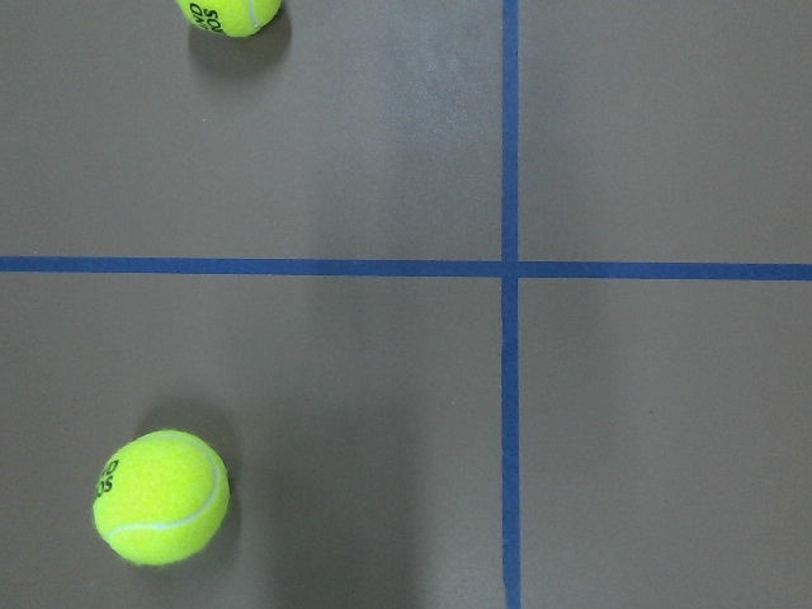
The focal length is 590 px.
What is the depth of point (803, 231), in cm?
35.1
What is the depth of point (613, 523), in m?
0.339
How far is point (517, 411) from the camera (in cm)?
35.0
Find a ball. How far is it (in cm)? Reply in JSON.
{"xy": [161, 489], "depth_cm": 29.6}
